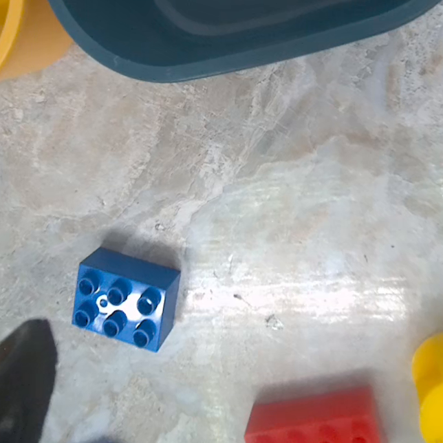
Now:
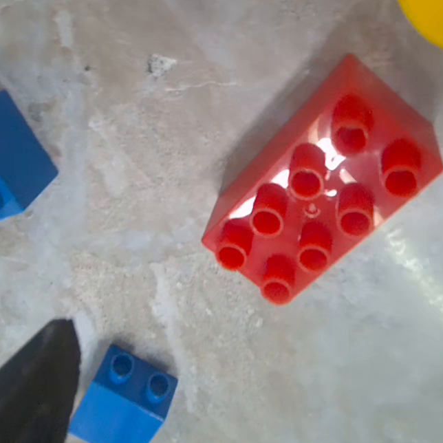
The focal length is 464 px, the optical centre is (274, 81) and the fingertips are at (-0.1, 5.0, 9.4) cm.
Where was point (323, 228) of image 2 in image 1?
out of view
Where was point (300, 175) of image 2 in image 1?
[321, 439]
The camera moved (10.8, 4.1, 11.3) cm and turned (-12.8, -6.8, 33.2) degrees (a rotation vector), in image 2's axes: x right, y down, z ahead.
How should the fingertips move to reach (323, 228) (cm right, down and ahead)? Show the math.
Same point in image 1: out of view, so can't triangulate
Depth by eye ≈ 12.6 cm
Right of the camera ≈ 1.3 cm
Down from the camera ≈ 3.8 cm
Offset = (right, down, depth) - fingertips = (1.3, 3.8, 12.6) - (-0.1, 5.0, 9.4) = (1.4, -1.2, 3.2) cm
Between the fingers? no
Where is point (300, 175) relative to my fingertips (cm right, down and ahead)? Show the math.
Same point in image 1: (321, 439)
Lens distortion: small, but non-square pixels can throw off triangulation
Depth by eye ≈ 11.9 cm
Right of the camera ≈ 0.7 cm
Down from the camera ≈ 2.2 cm
Offset = (right, down, depth) - fingertips = (0.7, 2.2, 11.9) - (-0.1, 5.0, 9.4) = (0.8, -2.8, 2.5) cm
Between the fingers? no
